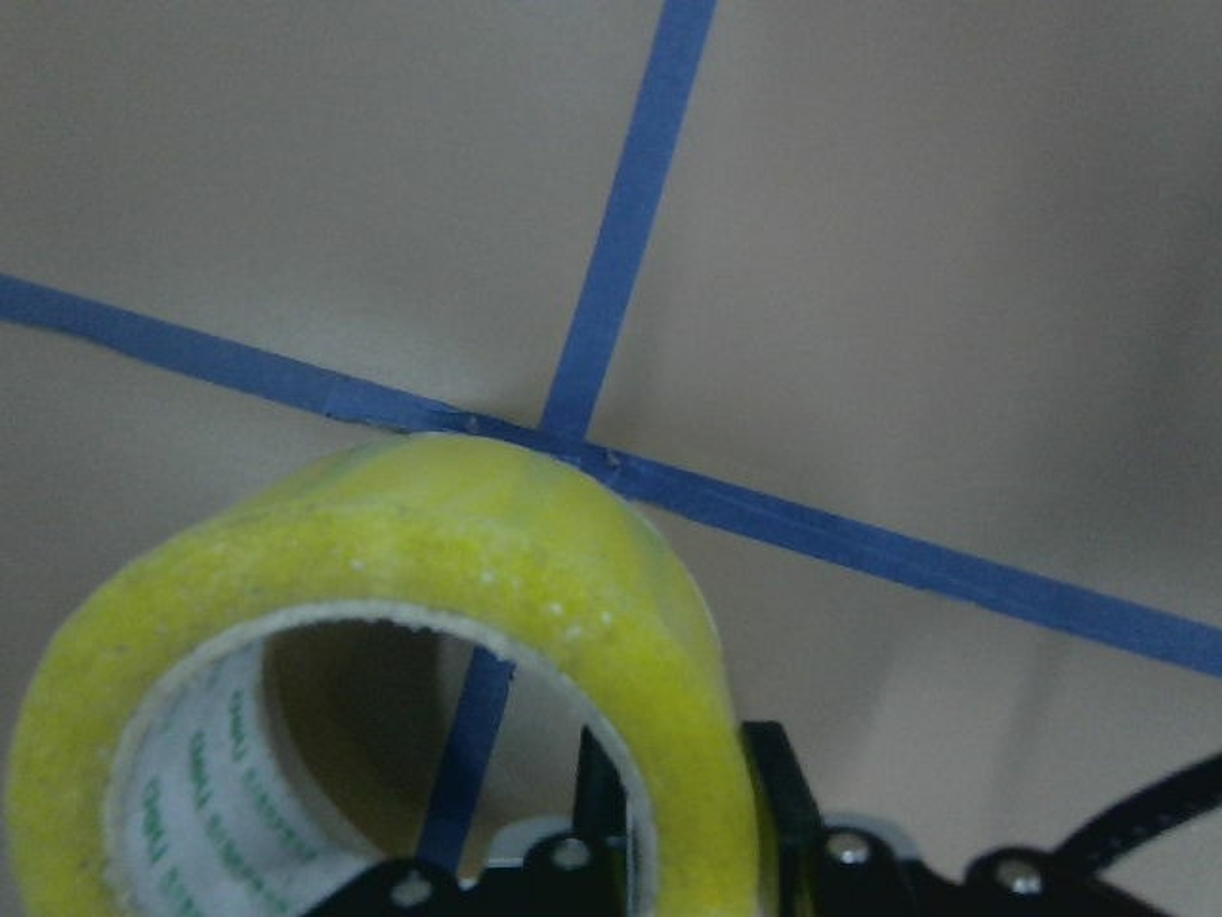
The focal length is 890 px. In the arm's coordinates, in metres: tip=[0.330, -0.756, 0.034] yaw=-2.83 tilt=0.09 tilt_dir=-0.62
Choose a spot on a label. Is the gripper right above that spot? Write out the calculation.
Label: at (218, 839)
Going straight down, the gripper lands at: (681, 780)
Error right in the image ≈ -0.078 m
Error up in the image ≈ -0.004 m
Image right, in the arm's axes = (cos(yaw), sin(yaw)) = (cos(-2.83), sin(-2.83)) = (-0.952, -0.307)
Image up, in the arm's axes = (-sin(yaw), cos(yaw)) = (0.307, -0.952)
Move = error right × image right + error up × image up = -0.078 × (-0.952, -0.307) + (-0.004) × (0.307, -0.952) = (0.073, 0.028) m
New position = tip + move = (0.330, -0.756) + (0.073, 0.028) = (0.403, -0.728) m
Distance to move = √(0.073² + 0.028²) = 0.078 m
Lined up (within 0.02 m)? 0.078 ≥ 0.02, so no
